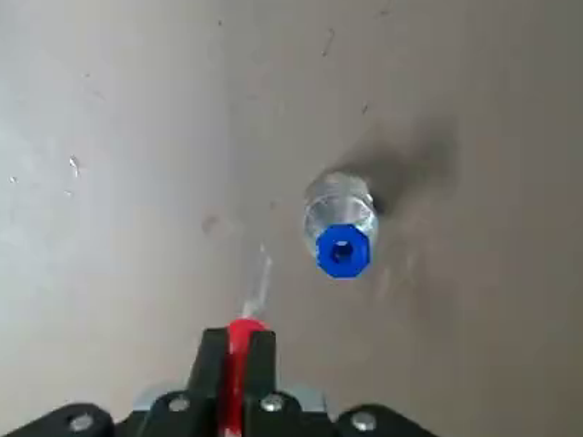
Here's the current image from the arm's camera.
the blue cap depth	368 mm
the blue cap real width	34 mm
